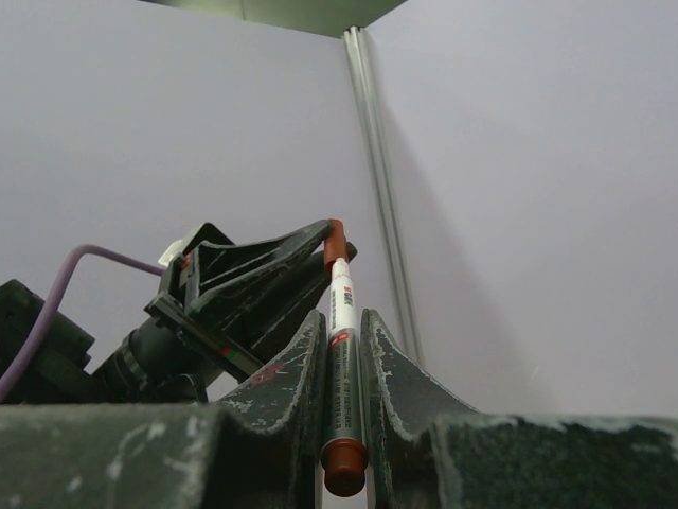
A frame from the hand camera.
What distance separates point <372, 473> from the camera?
0.09 meters
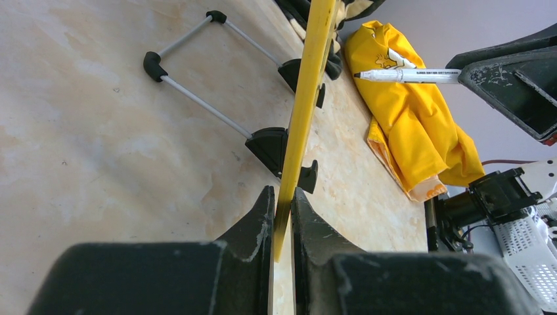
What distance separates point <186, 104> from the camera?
0.22 meters
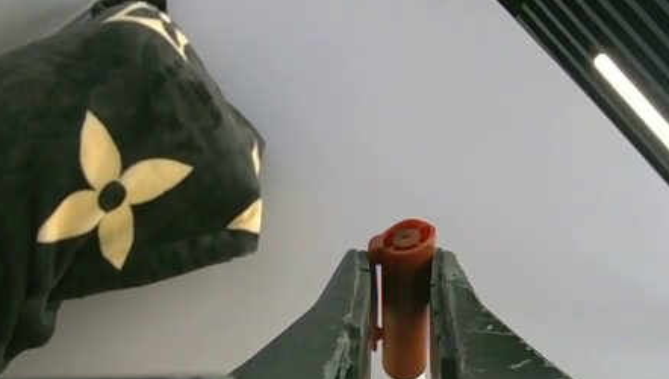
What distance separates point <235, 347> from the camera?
0.88 meters
